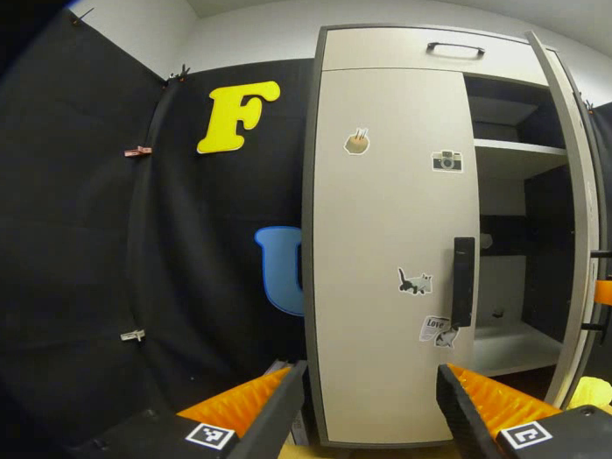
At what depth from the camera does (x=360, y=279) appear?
414 millimetres

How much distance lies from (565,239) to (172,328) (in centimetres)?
122.1

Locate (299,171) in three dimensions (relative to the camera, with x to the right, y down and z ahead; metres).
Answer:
(-0.025, -0.208, 0.890)

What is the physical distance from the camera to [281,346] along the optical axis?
0.893m

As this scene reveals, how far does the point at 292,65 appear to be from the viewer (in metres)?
0.932

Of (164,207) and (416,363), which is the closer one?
(416,363)

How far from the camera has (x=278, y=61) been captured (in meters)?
0.940

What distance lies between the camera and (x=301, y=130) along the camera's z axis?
0.898 meters

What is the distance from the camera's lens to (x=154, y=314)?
35.54 inches

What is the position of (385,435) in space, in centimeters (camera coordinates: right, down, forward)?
(12.3, 46.1, 40.1)

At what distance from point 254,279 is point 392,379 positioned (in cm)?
59.7

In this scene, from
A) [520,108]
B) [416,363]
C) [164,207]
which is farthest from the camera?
[164,207]

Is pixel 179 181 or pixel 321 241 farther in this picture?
pixel 179 181

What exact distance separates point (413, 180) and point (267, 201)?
1.881 ft

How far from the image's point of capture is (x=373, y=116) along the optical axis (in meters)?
0.419

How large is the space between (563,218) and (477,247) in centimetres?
29.7

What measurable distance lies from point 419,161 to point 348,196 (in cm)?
12.7

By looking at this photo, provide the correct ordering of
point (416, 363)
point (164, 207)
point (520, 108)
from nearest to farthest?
point (416, 363) → point (520, 108) → point (164, 207)

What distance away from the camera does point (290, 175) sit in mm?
893

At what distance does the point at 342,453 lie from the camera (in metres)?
0.470

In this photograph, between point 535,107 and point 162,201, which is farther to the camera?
point 162,201

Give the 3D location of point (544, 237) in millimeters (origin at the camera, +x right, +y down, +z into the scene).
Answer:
(564, 17, 505)

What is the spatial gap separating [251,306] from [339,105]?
2.410ft
